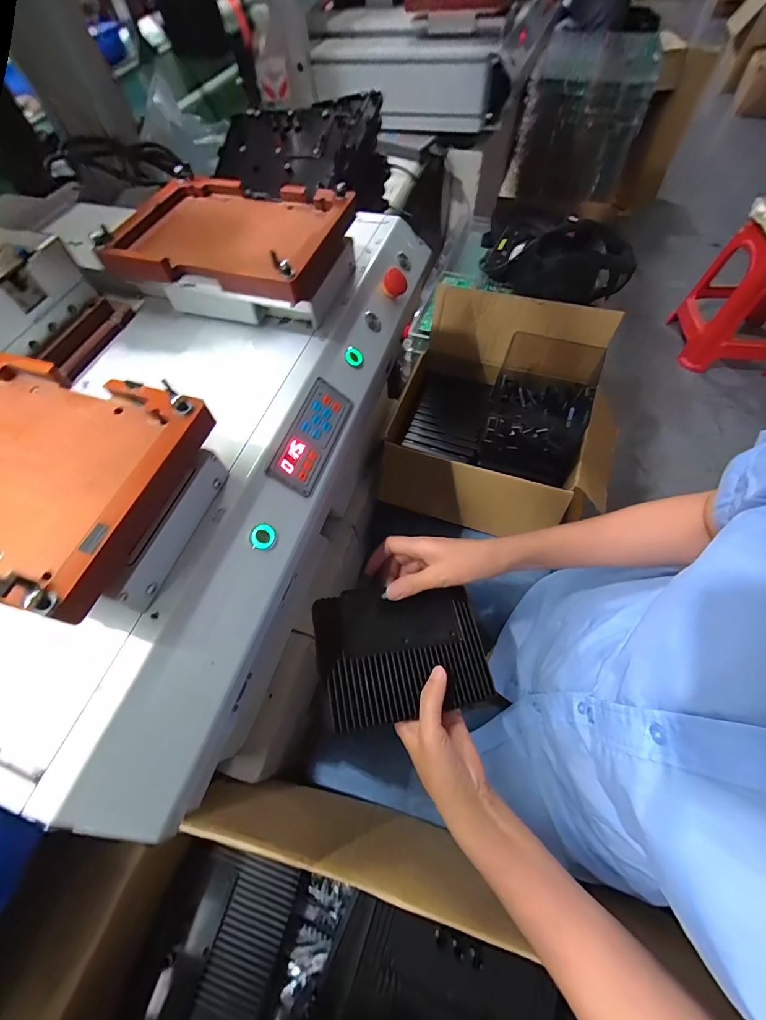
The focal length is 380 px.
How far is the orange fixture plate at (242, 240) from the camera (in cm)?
39.3
